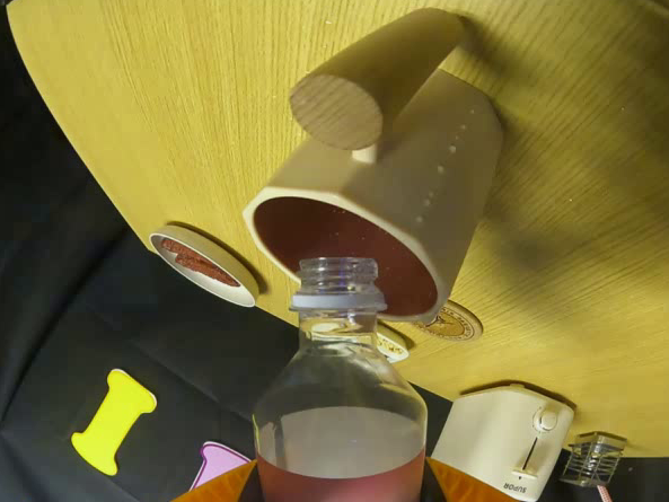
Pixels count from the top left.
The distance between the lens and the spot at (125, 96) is 30.9 cm.
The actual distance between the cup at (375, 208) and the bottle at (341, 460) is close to 8.3 cm.
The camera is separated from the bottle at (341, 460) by 8.9 cm.
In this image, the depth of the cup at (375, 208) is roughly 10.2 cm.
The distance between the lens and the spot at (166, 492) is 60.5 cm.
